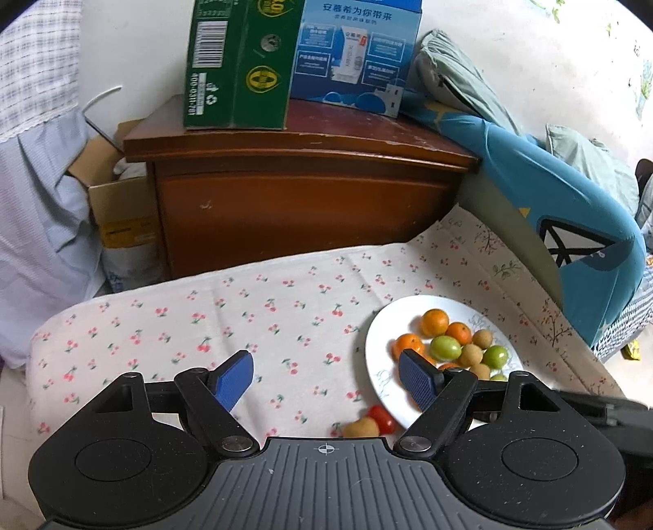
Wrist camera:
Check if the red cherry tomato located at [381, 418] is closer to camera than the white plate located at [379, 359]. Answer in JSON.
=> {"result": true}
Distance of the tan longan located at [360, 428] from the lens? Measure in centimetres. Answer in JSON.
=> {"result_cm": 22.8}
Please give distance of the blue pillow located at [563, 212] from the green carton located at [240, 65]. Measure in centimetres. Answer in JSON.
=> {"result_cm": 40.7}
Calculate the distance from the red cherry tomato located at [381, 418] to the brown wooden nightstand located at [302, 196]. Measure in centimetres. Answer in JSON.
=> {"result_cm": 28.2}
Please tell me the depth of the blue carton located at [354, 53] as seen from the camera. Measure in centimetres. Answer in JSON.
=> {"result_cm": 44.8}
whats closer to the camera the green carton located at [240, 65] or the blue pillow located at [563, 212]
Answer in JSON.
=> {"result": "green carton"}
